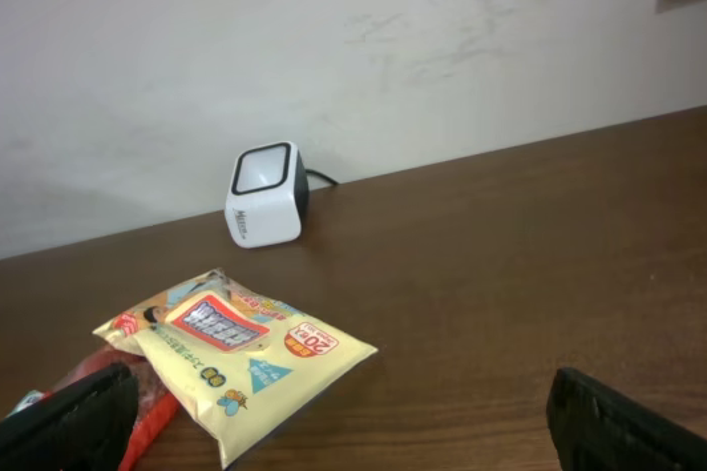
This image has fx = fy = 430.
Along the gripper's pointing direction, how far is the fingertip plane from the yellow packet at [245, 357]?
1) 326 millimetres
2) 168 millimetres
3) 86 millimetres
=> 2
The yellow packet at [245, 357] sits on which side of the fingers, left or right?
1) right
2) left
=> 2
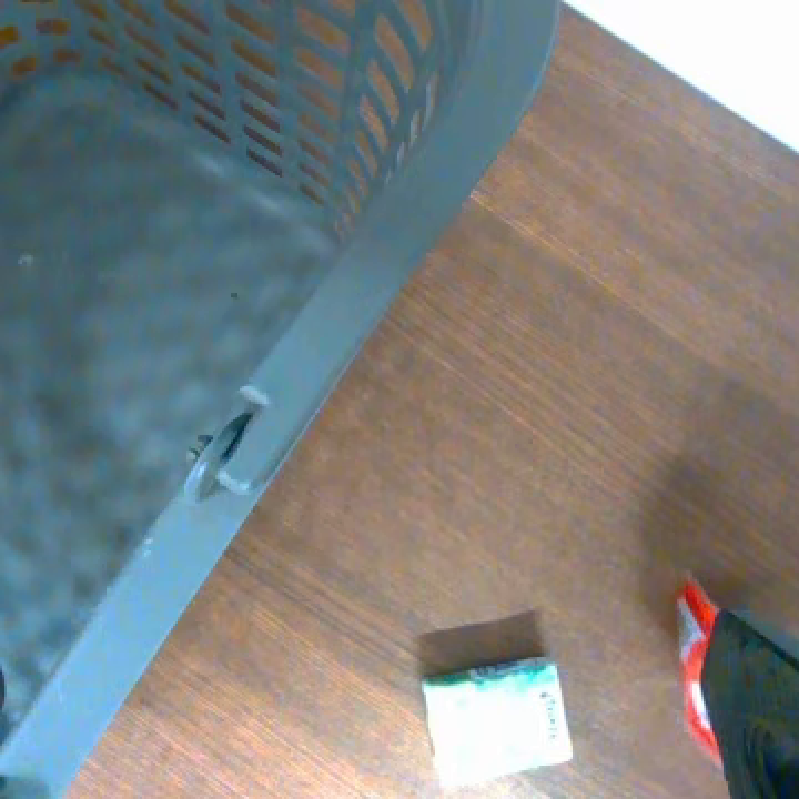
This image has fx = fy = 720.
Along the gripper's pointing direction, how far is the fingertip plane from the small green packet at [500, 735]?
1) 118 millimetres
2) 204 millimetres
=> 2
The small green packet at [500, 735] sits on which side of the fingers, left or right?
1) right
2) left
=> 1
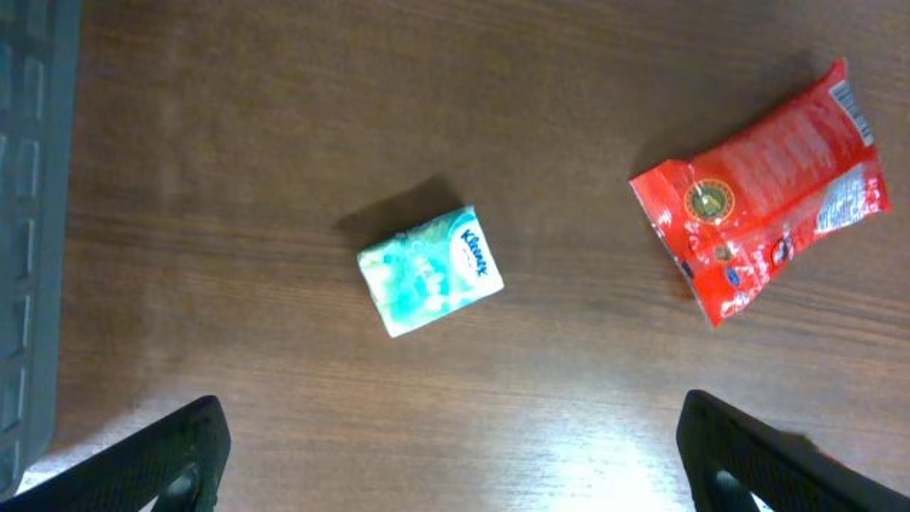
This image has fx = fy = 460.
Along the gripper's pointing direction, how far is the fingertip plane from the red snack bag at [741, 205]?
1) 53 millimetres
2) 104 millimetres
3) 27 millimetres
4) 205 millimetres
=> 4
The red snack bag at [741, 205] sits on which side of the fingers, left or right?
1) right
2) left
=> 1
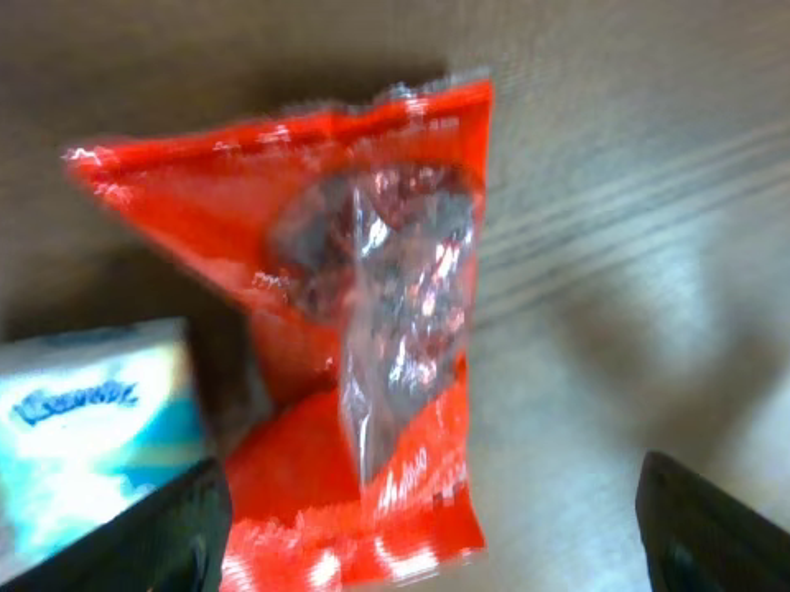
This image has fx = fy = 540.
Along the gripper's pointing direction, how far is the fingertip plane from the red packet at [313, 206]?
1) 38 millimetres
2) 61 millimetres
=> 2
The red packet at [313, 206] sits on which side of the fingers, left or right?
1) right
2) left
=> 2
